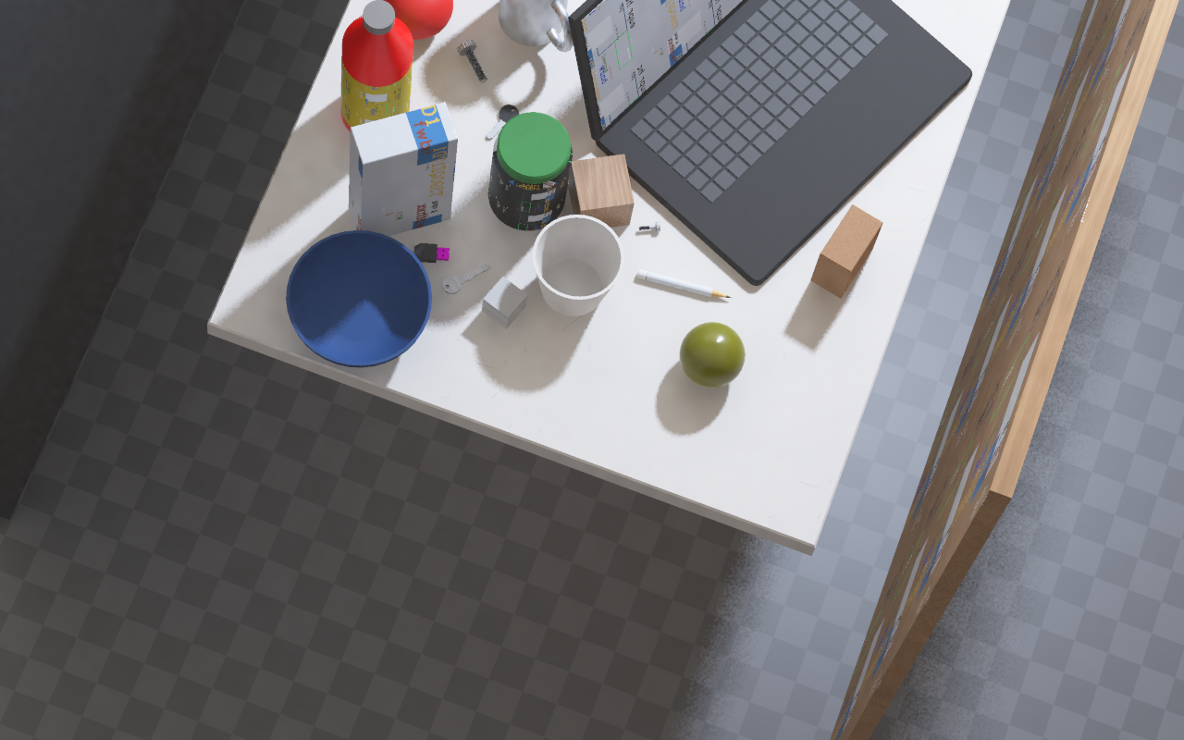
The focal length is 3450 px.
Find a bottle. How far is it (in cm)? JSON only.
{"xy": [376, 67], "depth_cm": 325.9}
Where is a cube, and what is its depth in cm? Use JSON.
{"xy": [504, 302], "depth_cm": 332.4}
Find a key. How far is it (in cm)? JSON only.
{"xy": [459, 281], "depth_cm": 335.8}
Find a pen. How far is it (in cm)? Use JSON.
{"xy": [680, 284], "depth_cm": 336.9}
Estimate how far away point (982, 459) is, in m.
3.22
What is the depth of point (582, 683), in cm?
415.0
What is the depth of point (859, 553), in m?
4.23
